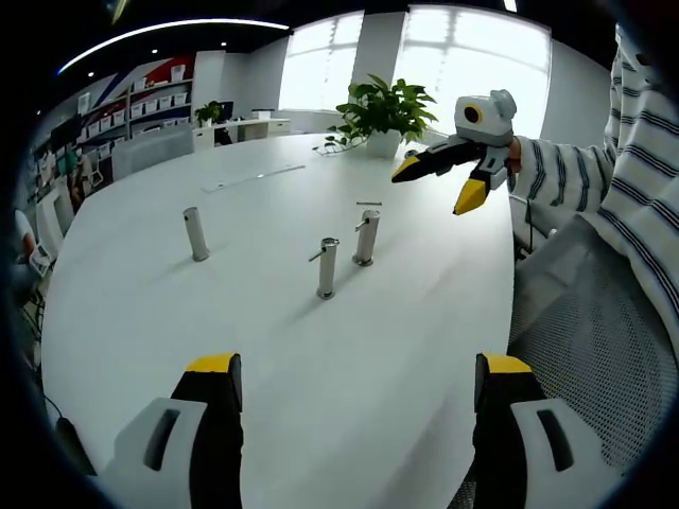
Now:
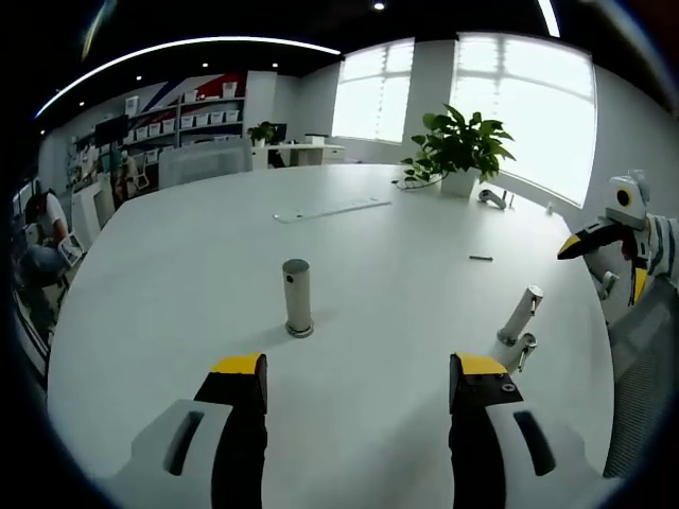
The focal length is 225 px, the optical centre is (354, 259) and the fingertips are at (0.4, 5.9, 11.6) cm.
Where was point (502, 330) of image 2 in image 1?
[355, 254]
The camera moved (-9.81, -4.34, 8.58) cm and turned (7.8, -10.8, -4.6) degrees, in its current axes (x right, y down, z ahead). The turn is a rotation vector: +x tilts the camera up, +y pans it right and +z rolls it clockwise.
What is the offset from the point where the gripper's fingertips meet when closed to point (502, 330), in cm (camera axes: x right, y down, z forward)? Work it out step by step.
Same point in image 1: (355, 254)
Lens distortion: too large to triangulate
Estimated depth ≈ 18.9 cm
Right of the camera ≈ 15.4 cm
Down from the camera ≈ 7.4 cm
Offset = (right, down, depth) - fingertips = (15.4, 7.4, 18.9) - (0.4, 5.9, 11.6) = (15.0, 1.5, 7.3) cm
Would the fingertips close on that exact spot? no
